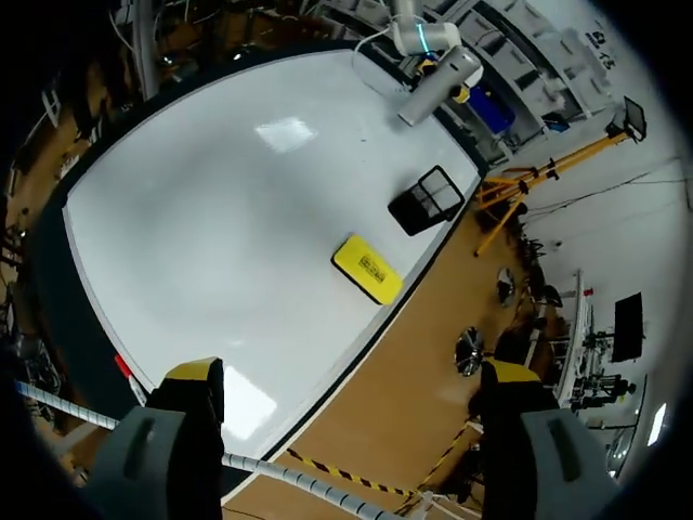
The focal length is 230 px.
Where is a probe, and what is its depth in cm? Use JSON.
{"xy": [432, 100], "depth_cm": 29.3}
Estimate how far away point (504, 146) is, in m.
1.305
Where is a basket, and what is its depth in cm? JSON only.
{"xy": [428, 198], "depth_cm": 32.0}
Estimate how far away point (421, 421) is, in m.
1.196
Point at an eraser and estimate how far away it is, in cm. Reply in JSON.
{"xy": [366, 271], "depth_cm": 32.7}
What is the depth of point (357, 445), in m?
1.011
